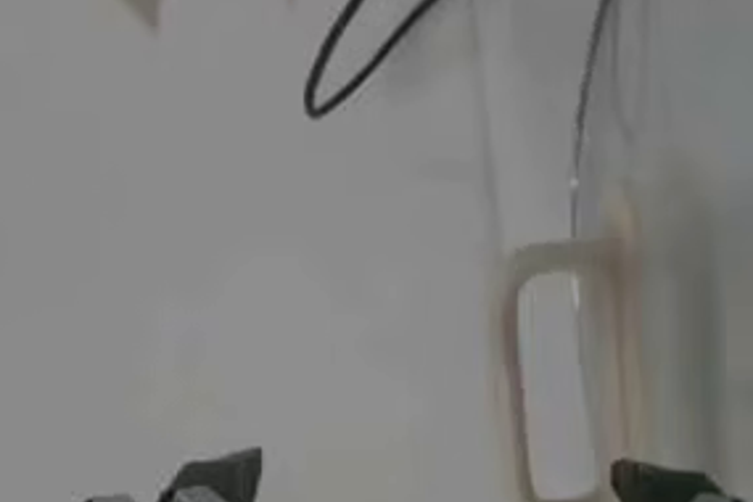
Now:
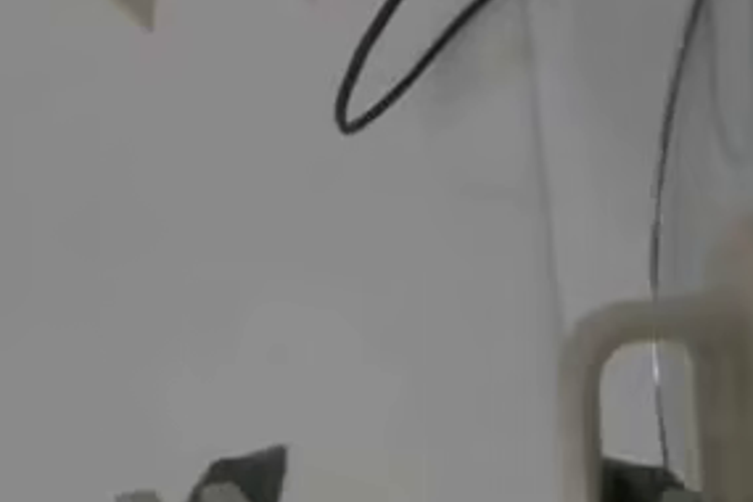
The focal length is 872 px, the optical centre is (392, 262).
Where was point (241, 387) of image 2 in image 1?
[221, 347]
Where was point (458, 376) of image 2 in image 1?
[416, 334]
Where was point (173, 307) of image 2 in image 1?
[157, 276]
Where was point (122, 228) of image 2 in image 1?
[110, 205]
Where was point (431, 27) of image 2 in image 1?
[389, 22]
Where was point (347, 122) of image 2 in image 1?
[314, 107]
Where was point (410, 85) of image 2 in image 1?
[371, 75]
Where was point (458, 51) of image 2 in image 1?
[413, 44]
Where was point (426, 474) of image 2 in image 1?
[388, 421]
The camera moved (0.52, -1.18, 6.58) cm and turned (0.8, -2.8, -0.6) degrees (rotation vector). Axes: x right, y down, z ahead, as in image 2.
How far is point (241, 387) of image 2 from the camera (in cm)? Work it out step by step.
In image 1: (221, 347)
Lens distortion: small
Corrected for the turn = (221, 347) rotated by (-0.8, 2.8, 0.6) degrees = (264, 357)
Shift in y = 357 - 387 = -30 px
Pixels from centre = 357 - 262 = 95 px
Depth = (focal length * move down - pixels from centre * move ahead) / shift = (872 * (-1.18) - 95 * 6.58) / (-30) = (-1028.96 - 625.1) / (-30) = -1654.06 / (-30) = 55.1 cm
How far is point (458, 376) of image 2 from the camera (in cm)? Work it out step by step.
In image 1: (416, 334)
Lens distortion: small
Corrected for the turn = (416, 334) rotated by (-0.8, 2.8, 0.6) degrees = (458, 347)
Shift in y = 347 - 376 = -29 px
Pixels from centre = 347 - 262 = 85 px
Depth = (focal length * move down - pixels from centre * move ahead) / shift = (872 * (-1.18) - 85 * 6.58) / (-29) = (-1028.96 - 559.3) / (-29) = -1588.26 / (-29) = 54.8 cm
